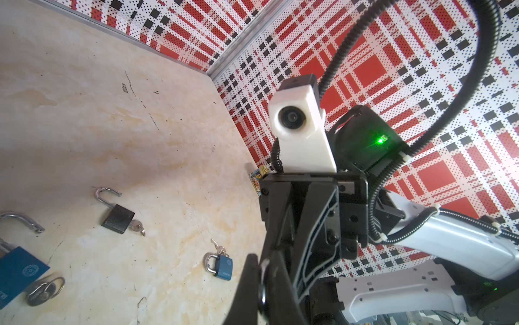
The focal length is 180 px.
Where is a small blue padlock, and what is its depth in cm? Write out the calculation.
Pixel: (222, 271)
Opposite edges: (206, 255), (232, 264)
Span in the image = √((232 - 206)² + (264 - 255)²) = 28 px
Real span ≈ 5.7 cm
Depth = focal length × real span / span in the image = 180 × 5.7 / 28 = 36.6 cm
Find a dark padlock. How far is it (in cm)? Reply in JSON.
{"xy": [117, 220], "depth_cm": 25.7}
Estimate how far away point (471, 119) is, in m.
0.50
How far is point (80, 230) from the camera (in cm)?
23.1
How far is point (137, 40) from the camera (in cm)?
51.8
